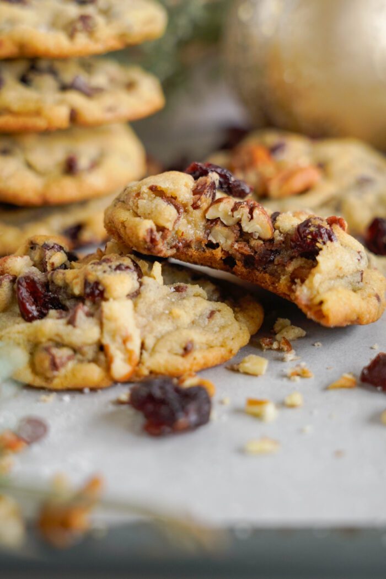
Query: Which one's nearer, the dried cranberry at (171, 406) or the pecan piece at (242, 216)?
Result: The dried cranberry
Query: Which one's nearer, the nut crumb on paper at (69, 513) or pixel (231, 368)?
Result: The nut crumb on paper at (69, 513)
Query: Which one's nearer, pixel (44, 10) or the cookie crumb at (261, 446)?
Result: The cookie crumb at (261, 446)
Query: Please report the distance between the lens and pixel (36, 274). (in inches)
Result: 9.1 inches
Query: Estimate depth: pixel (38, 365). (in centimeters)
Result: 21.5 centimeters
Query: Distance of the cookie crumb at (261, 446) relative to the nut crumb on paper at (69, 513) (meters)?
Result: 0.040 meters
